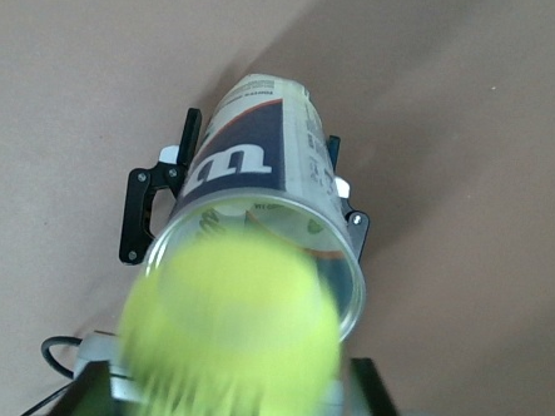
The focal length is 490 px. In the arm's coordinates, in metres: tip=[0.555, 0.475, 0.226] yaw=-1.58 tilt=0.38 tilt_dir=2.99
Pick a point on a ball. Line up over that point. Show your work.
Ball: at (236, 333)
Going straight down, the gripper lands at: (230, 373)
Gap right in the picture ≈ 0.004 m
Gap up in the picture ≈ 0.028 m
Picture right, in the arm's axes = (cos(yaw), sin(yaw)) = (cos(-1.58), sin(-1.58)) = (-0.009, -1.000)
Picture up, in the arm's axes = (-sin(yaw), cos(yaw)) = (1.000, -0.009)
Move = gap right × picture right + gap up × picture up = 0.004 × (-0.009, -1.000) + 0.028 × (1.000, -0.009) = (0.028, -0.004) m
Target = tip + move = (0.555, 0.475) + (0.028, -0.004) = (0.583, 0.471) m
Length of the move = √(0.028² + (-0.004)²) = 0.028 m
Lined up before moving (within 0.02 m)? 0.028 ≥ 0.02, so no
